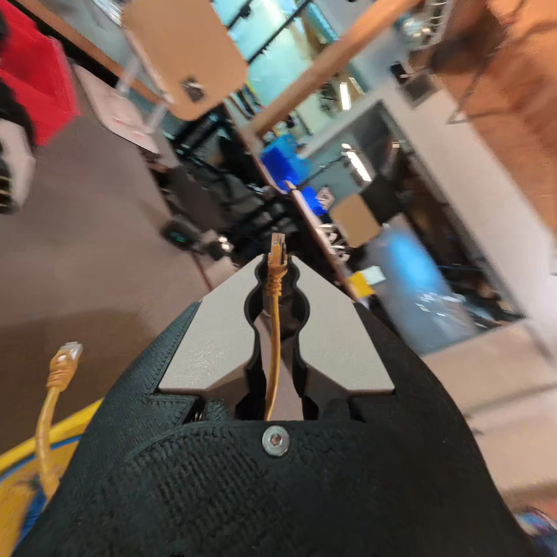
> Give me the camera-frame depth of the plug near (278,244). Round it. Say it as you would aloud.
Fourteen centimetres.
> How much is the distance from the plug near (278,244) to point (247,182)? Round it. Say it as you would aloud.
Two hundred eighty centimetres.
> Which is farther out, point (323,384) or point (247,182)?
Point (247,182).
